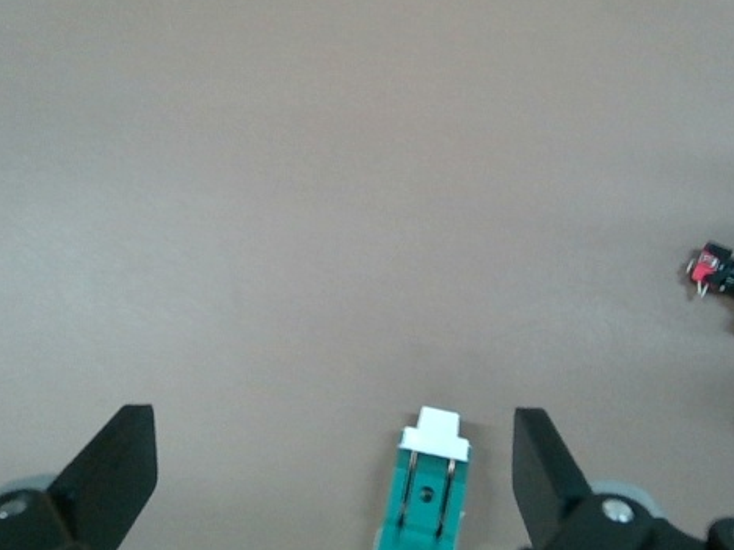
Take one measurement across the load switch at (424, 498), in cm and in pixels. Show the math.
Physical size ≈ 4.2 cm
Edges: (389, 492), (463, 506)
Size in the image = sqrt((463 - 389)^2 + (506 - 492)^2) = 75 px
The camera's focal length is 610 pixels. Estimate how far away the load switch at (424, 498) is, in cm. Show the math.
Depth = focal length * physical size / size in the image = 610 * 4.2 / 75 = 34.2 cm
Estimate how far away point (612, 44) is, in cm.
46.9
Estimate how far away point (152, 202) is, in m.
0.462
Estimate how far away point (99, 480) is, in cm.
12.2
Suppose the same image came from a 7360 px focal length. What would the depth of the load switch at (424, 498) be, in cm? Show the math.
Depth = focal length * physical size / size in the image = 7360 * 4.2 / 75 = 412.2 cm
